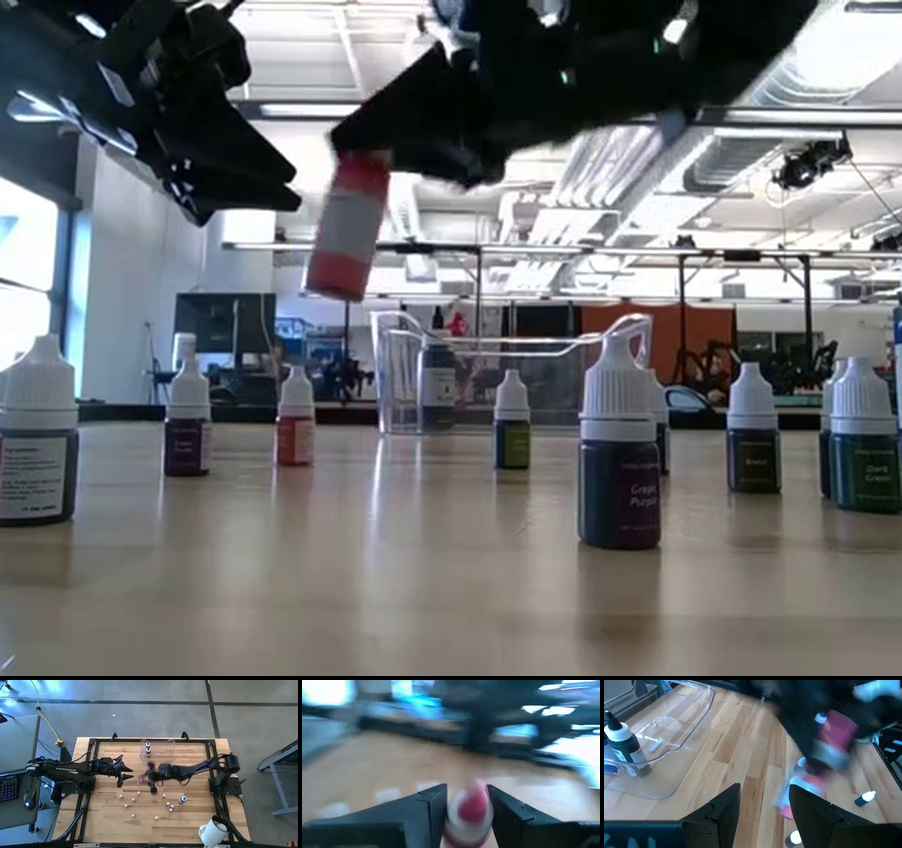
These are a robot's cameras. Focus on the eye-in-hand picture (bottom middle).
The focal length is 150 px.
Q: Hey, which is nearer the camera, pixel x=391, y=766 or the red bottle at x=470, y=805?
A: red bottle at x=470, y=805
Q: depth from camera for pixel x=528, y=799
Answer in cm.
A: 36.8
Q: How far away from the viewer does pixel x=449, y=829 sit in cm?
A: 8.2
